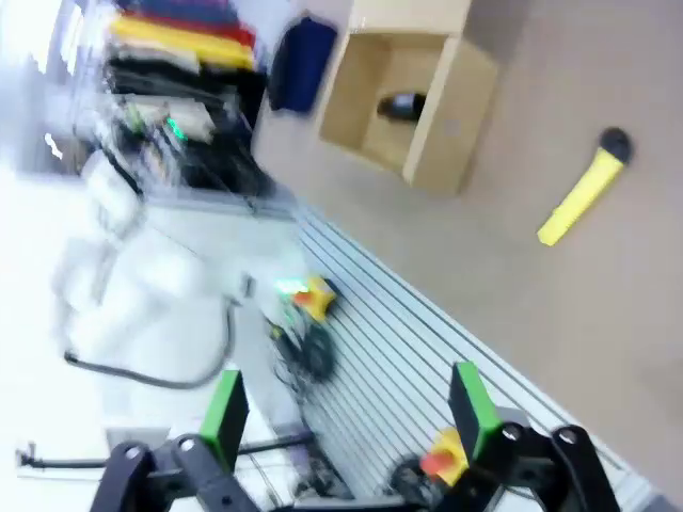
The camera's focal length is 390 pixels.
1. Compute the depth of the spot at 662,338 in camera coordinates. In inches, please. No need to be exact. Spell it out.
Ten inches
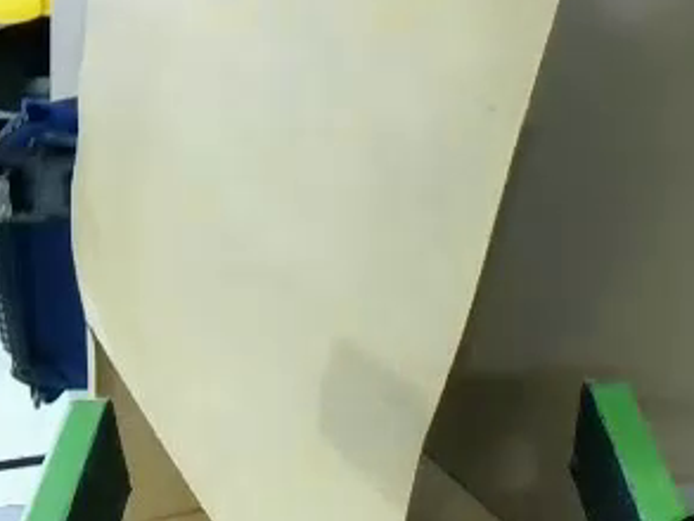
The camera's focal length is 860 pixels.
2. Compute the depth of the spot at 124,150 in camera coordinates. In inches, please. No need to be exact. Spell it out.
Eleven inches
